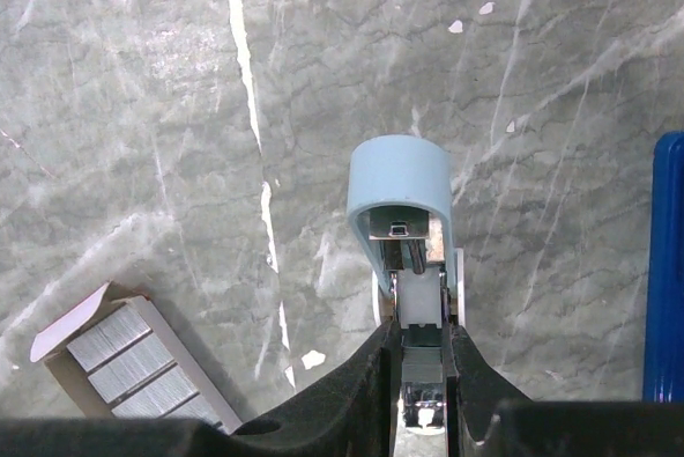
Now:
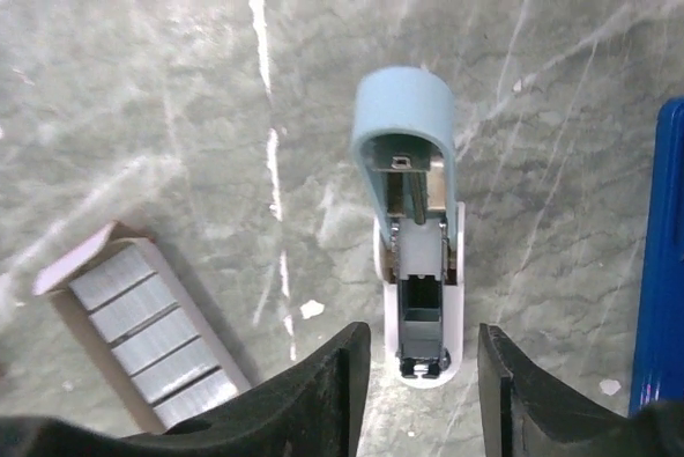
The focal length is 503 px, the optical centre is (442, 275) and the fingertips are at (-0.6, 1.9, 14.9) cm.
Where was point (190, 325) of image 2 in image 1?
[189, 382]
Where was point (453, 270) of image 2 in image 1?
[454, 315]
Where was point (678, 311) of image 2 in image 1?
out of view
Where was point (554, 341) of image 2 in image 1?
[560, 381]
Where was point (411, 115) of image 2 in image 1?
[405, 187]
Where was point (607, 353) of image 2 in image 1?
[615, 390]
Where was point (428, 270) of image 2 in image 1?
[428, 318]
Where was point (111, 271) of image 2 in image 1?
[108, 331]
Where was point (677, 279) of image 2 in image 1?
[682, 315]
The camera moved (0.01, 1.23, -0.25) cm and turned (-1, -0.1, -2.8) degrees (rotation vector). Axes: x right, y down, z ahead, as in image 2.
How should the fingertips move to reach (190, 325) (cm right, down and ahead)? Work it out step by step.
Same point in image 1: (189, 382)
Lens distortion: small
Without the rotation = (189, 382) rotated by (1, 0.1, 2.8) degrees = (186, 360)
Shift in y = 360 - 325 = 35 px
Pixels from centre = 360 - 275 = 85 px
Depth = (focal length * move down - pixels from centre * move ahead) / shift = (503 * 1.23 - 85 * (-0.25)) / 35 = (618.69 - (-21.25)) / 35 = 639.94 / 35 = 18.3 cm
Right of the camera = (x - centre x) * depth / focal length = (190 - 442) * 18.3 / 503 = -9.2 cm
Down from the camera = (y - centre y) * depth / focal length = (325 - 275) * 18.3 / 503 = 1.8 cm
From the fingertips = (right, down, depth) - fingertips = (-9.2, 1.8, 18.3) - (-0.6, 1.9, 14.9) = (-8.6, -0.1, 3.4) cm
Between the fingers? no
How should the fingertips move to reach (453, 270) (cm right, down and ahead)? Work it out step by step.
Same point in image 1: (454, 315)
Lens distortion: small
Without the rotation = (454, 315) rotated by (1, 0.1, 2.8) degrees = (453, 307)
Shift in y = 307 - 270 = 37 px
Pixels from centre = 307 - 275 = 32 px
Depth = (focal length * move down - pixels from centre * move ahead) / shift = (503 * 1.23 - 32 * (-0.25)) / 37 = (618.69 - (-8)) / 37 = 626.69 / 37 = 16.9 cm
Right of the camera = (x - centre x) * depth / focal length = (453 - 442) * 16.9 / 503 = 0.4 cm
Down from the camera = (y - centre y) * depth / focal length = (270 - 275) * 16.9 / 503 = -0.2 cm
From the fingertips = (right, down, depth) - fingertips = (0.4, -0.2, 16.9) - (-0.6, 1.9, 14.9) = (1.0, -2.1, 2.0) cm
Between the fingers? no
